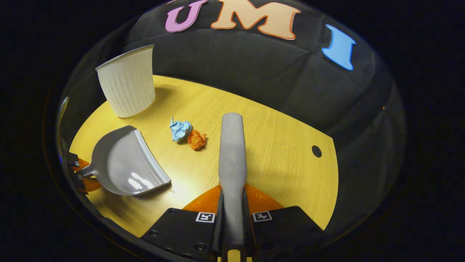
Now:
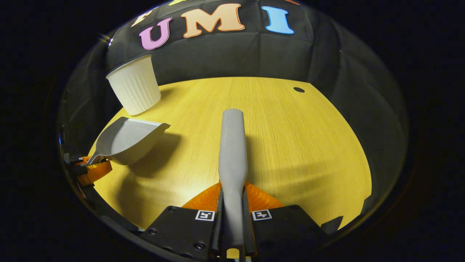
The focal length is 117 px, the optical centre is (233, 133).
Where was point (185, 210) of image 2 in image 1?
on the gripper
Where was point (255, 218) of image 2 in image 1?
on the gripper
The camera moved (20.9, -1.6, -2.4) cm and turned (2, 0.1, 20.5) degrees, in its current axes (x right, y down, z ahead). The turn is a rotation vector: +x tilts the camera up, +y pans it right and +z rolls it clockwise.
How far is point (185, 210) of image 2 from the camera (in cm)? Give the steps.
In image 1: it moves with the camera, so can't triangulate
Depth by eye ≈ 6.7 cm
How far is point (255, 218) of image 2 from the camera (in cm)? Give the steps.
In image 1: it moves with the camera, so can't triangulate
Depth by eye ≈ 6.0 cm
